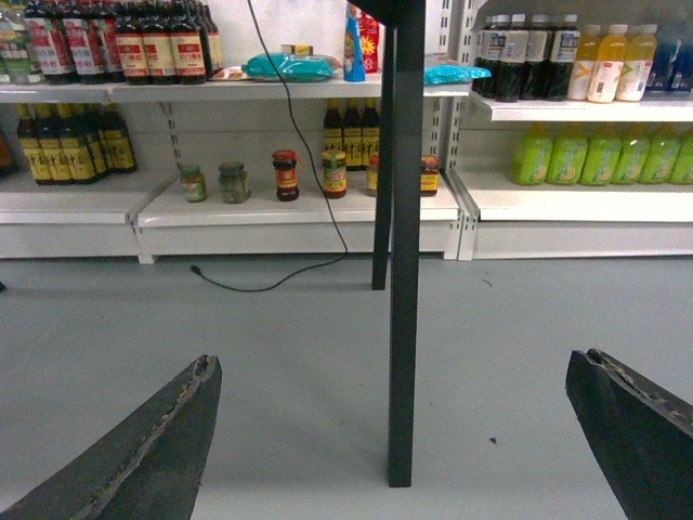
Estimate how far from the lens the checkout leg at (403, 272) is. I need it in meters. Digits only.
0.602
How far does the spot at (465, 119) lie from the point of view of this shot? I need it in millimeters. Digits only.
1458
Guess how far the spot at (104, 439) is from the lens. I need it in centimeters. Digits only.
7.0
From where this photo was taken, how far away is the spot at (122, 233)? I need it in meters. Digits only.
1.232
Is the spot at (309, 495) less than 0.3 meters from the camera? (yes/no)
no
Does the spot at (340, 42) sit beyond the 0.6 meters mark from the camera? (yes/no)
yes
